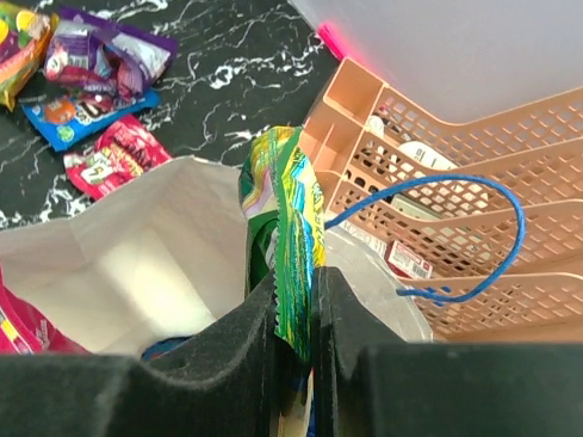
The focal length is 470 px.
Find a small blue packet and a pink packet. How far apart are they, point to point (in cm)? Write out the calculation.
Small blue packet: pixel (69, 118), depth ≈ 50.5 cm
Pink packet: pixel (128, 151), depth ≈ 53.3 cm
Offset across the image ≈ 6.1 cm
Depth offset = 53.3 - 50.5 = 2.8 cm
Distance = sqrt(offset across the image^2 + depth offset^2) = sqrt(6.1^2 + 2.8^2) = 6.7 cm
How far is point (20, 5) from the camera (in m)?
0.542
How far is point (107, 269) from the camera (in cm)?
48.7
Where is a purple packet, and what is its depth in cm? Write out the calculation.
Location: (98, 55)
Edge pixels: (52, 41), (161, 74)
Size in the image = sqrt((161 - 52)^2 + (74 - 41)^2) = 114 px
Physical size ≈ 11.9 cm
Distance = focal length * physical size / size in the image = 470 * 11.9 / 114 = 49.1 cm
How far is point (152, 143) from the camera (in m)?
0.549
